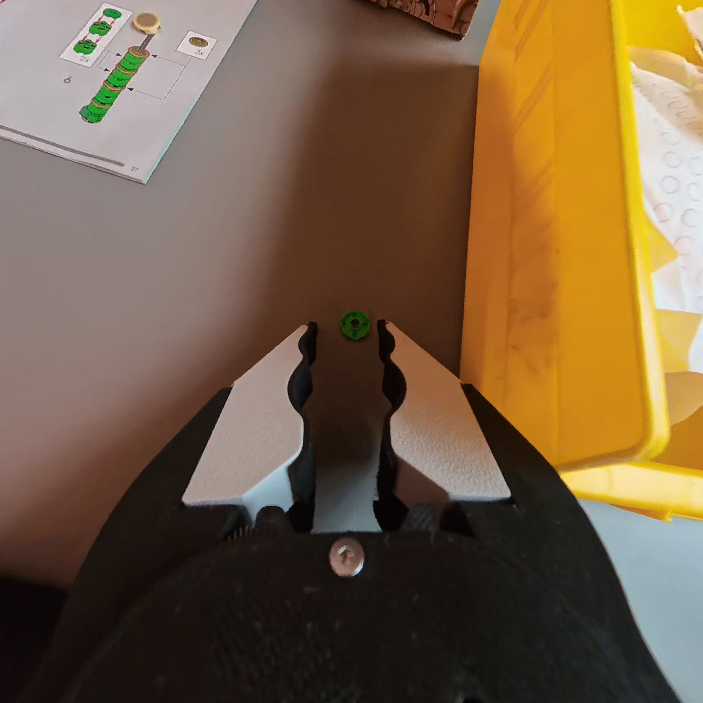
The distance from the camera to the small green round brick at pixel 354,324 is 6.3in.
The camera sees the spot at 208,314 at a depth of 6.0in.
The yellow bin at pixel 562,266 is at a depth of 3.2in.
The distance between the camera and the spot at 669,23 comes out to 7.2in.
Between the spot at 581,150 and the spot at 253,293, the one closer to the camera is the spot at 581,150.
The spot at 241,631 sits 1.7in from the camera.
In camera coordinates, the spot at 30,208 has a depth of 6.2in.
